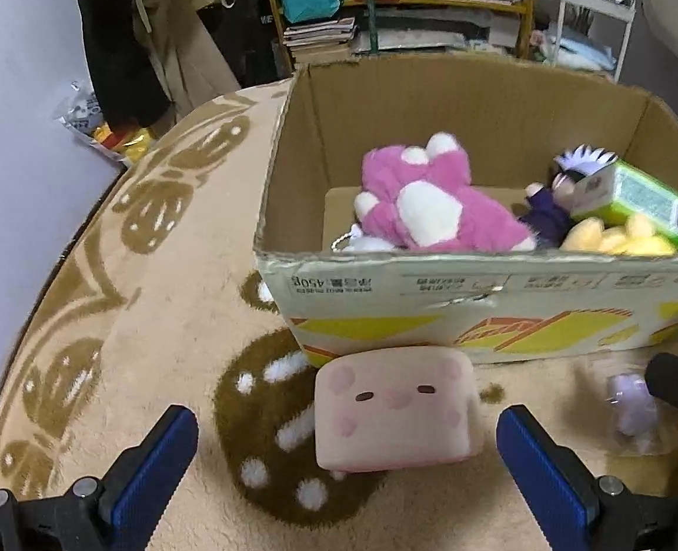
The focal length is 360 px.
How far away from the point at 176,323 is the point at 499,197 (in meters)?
0.247

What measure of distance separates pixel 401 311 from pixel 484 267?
0.038 metres

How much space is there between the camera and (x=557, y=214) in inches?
7.67

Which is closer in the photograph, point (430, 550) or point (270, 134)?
point (430, 550)

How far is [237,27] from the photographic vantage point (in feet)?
2.793

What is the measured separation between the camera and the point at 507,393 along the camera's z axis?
0.179m

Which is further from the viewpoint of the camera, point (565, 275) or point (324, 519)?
point (324, 519)

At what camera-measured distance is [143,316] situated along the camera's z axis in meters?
0.242

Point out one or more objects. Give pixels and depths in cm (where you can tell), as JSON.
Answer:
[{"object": "white cart", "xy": [594, 4]}, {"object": "pink plush", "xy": [430, 210], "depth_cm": 18.8}, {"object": "cardboard box", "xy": [471, 304], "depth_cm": 12.3}, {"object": "yellow plush", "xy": [611, 239], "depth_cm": 12.8}, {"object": "white-haired doll", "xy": [565, 186], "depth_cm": 19.7}]

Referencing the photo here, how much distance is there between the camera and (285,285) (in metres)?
0.117

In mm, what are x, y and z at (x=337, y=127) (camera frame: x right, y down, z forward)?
(-1, -94, 218)

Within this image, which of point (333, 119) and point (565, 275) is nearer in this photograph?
point (565, 275)

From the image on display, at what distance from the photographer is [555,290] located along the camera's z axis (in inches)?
4.43

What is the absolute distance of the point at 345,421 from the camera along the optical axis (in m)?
0.142

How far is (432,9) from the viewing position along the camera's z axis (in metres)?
0.755

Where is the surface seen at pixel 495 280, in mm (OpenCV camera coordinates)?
(50, 1, 108)

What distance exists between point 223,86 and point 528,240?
39.41 inches

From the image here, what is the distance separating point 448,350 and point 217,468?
5.49 inches
